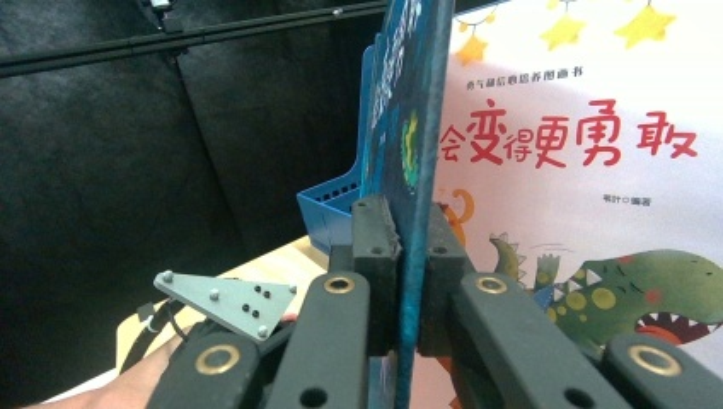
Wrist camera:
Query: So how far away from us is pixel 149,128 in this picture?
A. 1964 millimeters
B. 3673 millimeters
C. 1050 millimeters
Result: C. 1050 millimeters
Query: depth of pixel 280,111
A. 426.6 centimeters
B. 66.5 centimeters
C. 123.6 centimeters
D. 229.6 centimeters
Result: C. 123.6 centimeters
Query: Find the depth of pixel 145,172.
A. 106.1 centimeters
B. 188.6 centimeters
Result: A. 106.1 centimeters
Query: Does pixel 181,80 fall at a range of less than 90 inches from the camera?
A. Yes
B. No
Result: A. Yes
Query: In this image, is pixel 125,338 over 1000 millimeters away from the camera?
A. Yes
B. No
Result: B. No
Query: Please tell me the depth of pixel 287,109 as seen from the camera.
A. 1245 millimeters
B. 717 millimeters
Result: A. 1245 millimeters
